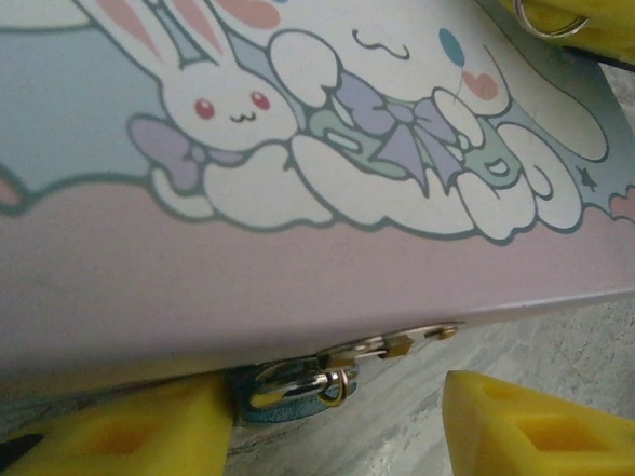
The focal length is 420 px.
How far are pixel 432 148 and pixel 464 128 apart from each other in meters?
0.010

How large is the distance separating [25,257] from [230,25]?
0.041 metres

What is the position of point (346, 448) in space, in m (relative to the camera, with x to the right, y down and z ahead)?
(0.008, 0.057, 0.114)

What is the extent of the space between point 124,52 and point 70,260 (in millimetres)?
27

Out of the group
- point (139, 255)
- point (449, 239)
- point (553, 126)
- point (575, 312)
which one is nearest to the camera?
point (139, 255)

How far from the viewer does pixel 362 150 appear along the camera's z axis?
0.216 ft

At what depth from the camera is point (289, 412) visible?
98 mm

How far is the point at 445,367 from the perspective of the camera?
144 millimetres

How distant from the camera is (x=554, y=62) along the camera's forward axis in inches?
3.89

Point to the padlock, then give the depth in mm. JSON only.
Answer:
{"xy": [292, 393], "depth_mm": 86}

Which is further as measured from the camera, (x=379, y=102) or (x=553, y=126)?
(x=553, y=126)

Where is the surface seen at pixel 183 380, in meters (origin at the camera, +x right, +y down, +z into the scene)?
(-0.027, 0.029, 0.085)

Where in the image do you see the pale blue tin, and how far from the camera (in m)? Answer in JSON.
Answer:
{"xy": [306, 257], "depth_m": 0.057}

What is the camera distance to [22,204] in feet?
0.143

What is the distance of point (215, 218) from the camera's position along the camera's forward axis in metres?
0.053

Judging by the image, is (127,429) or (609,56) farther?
(609,56)

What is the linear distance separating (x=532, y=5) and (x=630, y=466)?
0.271 ft

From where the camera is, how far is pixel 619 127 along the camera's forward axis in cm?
10.5

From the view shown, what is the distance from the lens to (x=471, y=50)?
0.280 feet
